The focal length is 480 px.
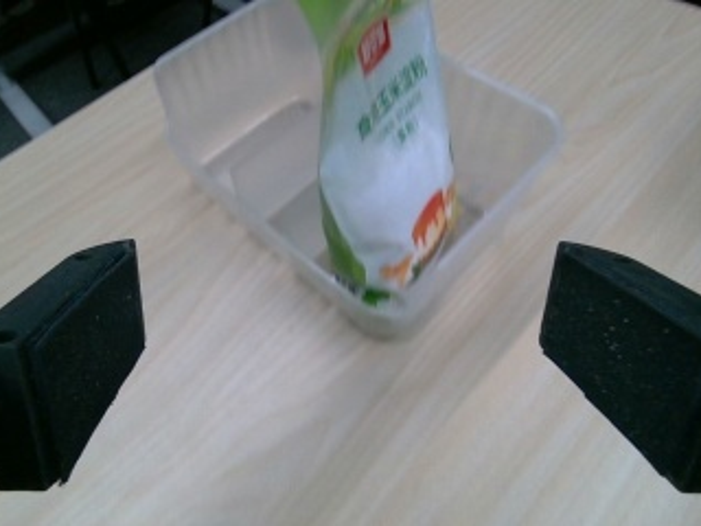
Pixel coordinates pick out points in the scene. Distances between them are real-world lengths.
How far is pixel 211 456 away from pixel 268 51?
29.9 cm

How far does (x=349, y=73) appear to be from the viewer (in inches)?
8.24

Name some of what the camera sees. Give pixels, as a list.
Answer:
- clear plastic tub [228,97]

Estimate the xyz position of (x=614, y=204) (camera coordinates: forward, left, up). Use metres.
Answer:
(0.351, -0.185, 0.041)

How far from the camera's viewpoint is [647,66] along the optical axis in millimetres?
426

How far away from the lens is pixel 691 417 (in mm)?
72

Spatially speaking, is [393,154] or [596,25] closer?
[393,154]

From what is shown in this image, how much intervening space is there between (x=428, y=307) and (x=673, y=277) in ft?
0.52

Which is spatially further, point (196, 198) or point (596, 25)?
point (596, 25)

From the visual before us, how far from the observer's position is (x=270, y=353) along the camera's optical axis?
29.1 centimetres

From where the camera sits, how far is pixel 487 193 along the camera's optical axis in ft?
1.09

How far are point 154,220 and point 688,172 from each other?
0.40 metres

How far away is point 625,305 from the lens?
0.271 feet

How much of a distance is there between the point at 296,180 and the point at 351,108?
142 mm

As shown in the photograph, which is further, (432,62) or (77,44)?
(77,44)

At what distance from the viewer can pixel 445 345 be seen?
11.54 inches

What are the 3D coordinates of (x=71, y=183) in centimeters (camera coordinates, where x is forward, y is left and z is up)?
(37.3, 23.2, 6.7)

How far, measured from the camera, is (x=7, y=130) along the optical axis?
1.38 metres
